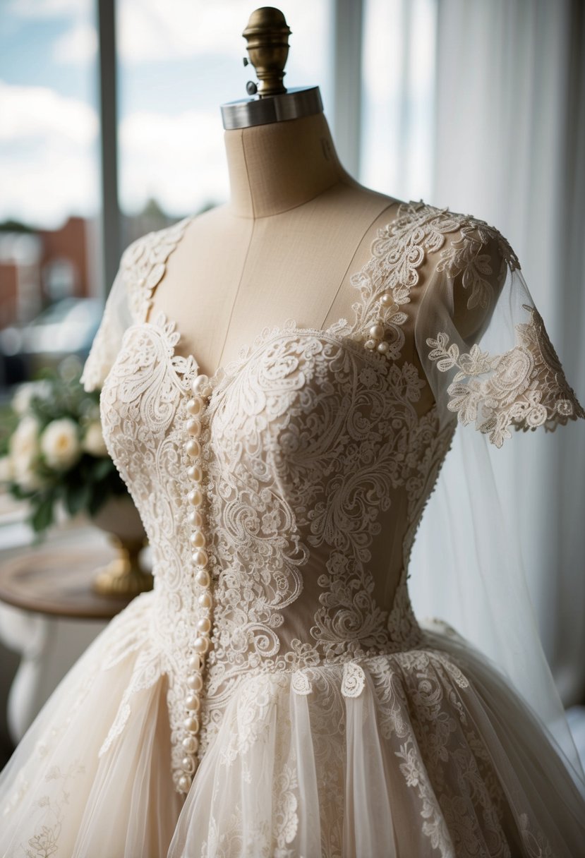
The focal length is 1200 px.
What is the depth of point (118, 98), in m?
1.981
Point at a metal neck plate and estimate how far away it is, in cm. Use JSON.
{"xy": [272, 108], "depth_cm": 116.5}
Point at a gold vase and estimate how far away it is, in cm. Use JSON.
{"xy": [127, 548], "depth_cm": 168.1}
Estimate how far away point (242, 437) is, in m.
1.059
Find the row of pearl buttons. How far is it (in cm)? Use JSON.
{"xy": [201, 580], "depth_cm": 110.9}
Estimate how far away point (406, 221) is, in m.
1.138
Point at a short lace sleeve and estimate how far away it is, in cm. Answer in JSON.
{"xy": [489, 341], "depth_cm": 112.4}
